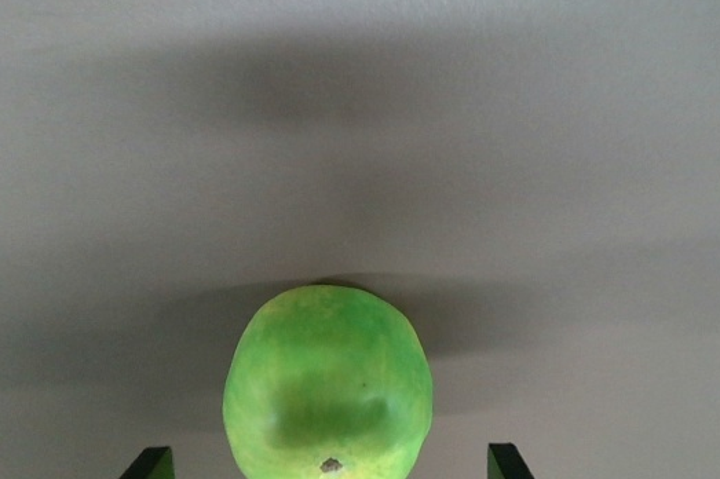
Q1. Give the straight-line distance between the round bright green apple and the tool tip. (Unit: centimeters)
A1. 1.9 centimetres

